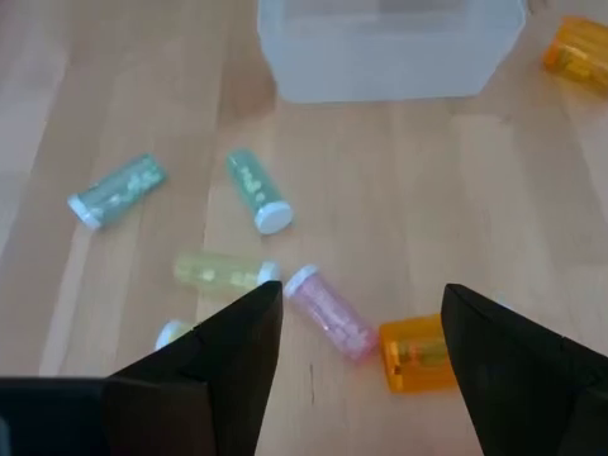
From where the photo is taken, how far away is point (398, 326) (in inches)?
8.77

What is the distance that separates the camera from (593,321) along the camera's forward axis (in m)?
0.244

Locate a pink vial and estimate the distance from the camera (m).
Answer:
(332, 312), 0.239 m

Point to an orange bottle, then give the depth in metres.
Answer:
[413, 351], 0.214 metres

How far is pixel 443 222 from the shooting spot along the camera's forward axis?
28.0cm

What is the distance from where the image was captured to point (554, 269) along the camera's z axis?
0.260 meters

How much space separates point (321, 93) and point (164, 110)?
0.129 m

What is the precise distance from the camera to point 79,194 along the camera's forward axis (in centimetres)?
28.3

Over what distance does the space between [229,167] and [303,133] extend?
6.6cm

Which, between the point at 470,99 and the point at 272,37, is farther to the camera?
the point at 470,99

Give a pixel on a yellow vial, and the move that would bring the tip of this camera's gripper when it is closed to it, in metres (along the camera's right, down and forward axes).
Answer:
(218, 271), offset (-0.069, 0.007, 0.148)

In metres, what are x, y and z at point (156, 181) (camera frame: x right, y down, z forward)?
(-0.107, -0.033, 0.303)

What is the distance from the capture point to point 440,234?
0.277 metres

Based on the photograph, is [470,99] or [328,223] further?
[470,99]

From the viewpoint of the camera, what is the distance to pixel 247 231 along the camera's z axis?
28.8 cm

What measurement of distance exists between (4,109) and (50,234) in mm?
137

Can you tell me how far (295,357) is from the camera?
24.7cm

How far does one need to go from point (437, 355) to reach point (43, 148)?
1.071 ft

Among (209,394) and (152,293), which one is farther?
(152,293)

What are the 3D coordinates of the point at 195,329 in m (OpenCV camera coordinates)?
(-0.020, 0.019, 0.078)
